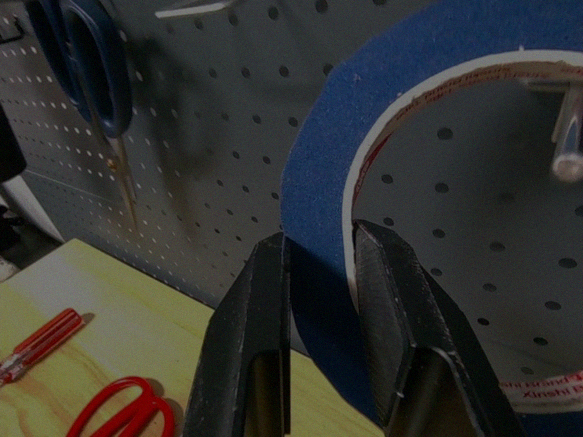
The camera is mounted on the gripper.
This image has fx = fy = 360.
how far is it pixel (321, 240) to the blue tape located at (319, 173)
0.018 m
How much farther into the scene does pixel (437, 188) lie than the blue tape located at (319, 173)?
0.073 m
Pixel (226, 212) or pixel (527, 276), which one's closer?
pixel (527, 276)
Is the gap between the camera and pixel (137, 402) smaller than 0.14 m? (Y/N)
N
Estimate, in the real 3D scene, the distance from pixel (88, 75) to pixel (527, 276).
0.255 m
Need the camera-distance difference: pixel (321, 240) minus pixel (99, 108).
-0.123 m
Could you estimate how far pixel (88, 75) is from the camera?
0.204 m
